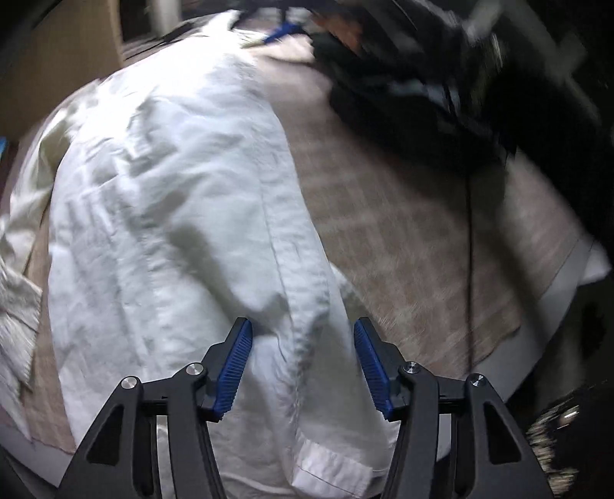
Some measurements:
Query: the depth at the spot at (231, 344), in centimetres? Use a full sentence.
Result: The distance between the lens and the spot at (231, 344) is 8.9 centimetres.
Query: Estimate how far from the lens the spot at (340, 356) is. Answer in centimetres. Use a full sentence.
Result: The spot at (340, 356) sits 11.9 centimetres from the camera.
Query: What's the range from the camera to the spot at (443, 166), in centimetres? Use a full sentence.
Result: Along the camera's viewing axis, the spot at (443, 166) is 20.3 centimetres out.
